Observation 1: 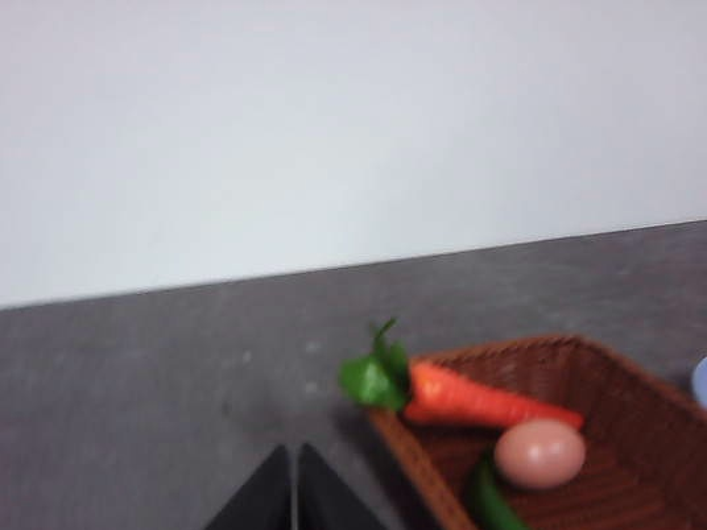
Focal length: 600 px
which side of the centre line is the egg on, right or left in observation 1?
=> Right.
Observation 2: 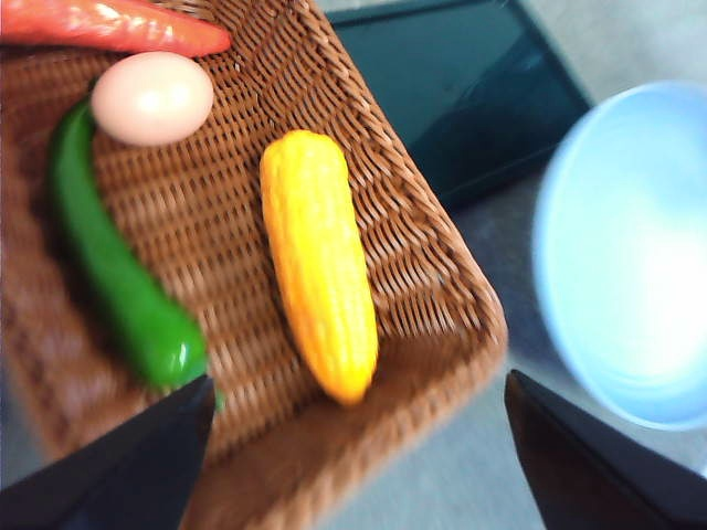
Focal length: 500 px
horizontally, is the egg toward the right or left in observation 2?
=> Left.
